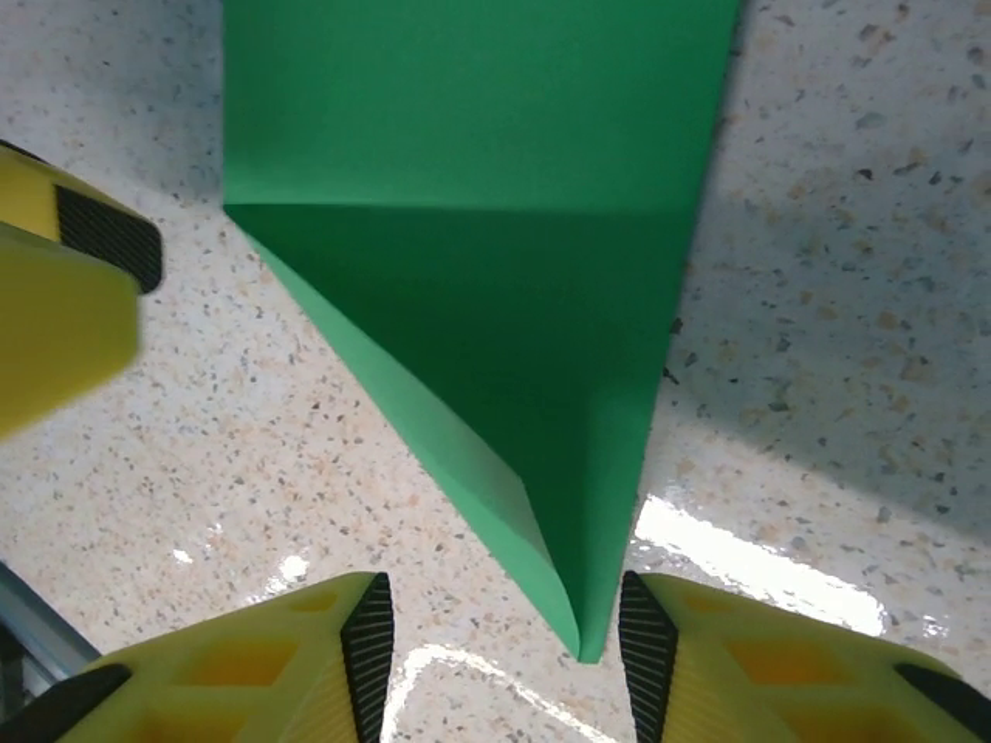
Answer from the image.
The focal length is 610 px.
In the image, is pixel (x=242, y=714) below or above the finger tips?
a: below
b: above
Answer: a
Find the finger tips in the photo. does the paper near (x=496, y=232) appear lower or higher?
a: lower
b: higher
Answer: b
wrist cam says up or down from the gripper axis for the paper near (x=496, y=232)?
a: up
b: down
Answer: a
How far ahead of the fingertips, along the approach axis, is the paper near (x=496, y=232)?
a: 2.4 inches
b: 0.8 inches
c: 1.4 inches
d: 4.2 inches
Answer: a
